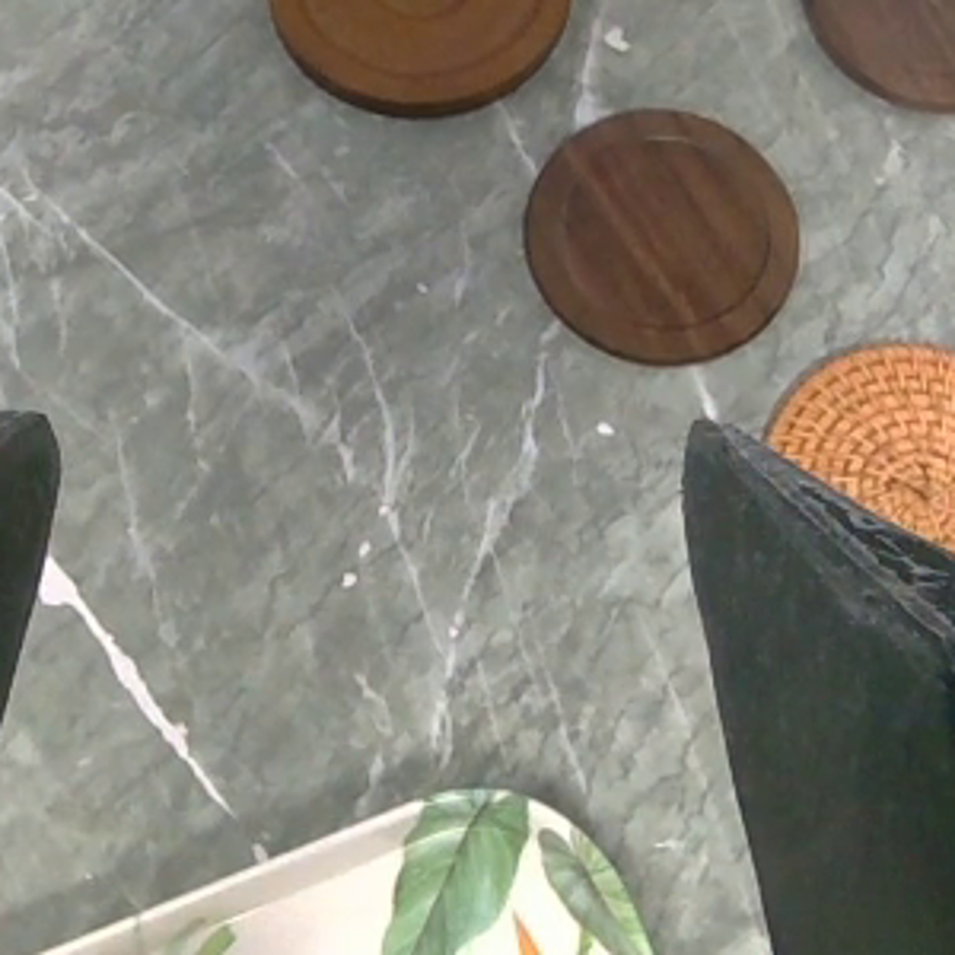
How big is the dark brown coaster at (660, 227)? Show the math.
Actual span ≈ 8.9 cm
Opposite edges: (526, 238), (797, 238)
Span in pixels = 797 − 526 = 271 px
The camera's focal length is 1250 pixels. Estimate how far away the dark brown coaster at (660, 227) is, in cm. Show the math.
Depth = focal length × actual span ÷ span in pixels = 1250 × 8.9 ÷ 271 = 41.1 cm
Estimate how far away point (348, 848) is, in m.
0.348
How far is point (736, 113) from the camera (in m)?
0.432
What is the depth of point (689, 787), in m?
0.362
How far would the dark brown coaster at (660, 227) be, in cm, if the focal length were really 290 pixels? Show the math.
Depth = focal length × actual span ÷ span in pixels = 290 × 8.9 ÷ 271 = 9.5 cm
